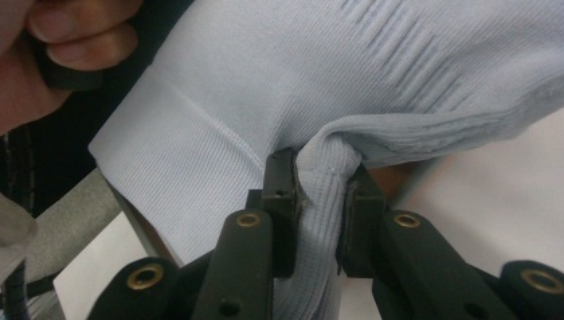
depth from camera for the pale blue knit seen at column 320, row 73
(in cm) 9.4 cm
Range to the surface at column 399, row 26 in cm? 8.5 cm
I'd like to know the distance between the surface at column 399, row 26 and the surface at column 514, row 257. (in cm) 16.8 cm
